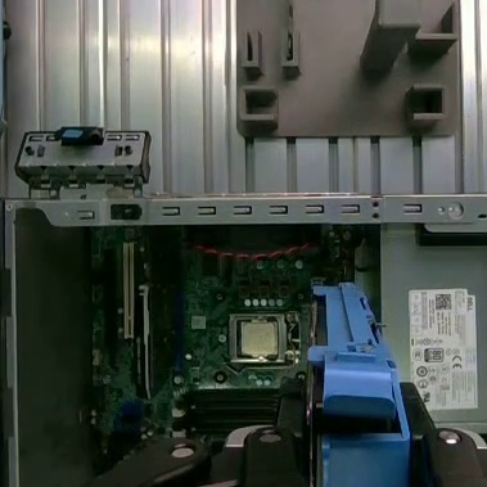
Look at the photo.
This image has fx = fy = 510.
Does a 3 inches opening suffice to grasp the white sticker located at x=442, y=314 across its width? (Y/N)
Y
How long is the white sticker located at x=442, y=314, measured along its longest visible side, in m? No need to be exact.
0.08 metres
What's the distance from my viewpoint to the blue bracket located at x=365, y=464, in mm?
117 millimetres
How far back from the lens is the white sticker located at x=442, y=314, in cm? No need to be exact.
32 centimetres
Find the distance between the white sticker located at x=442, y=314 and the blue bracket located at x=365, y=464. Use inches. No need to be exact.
9 inches
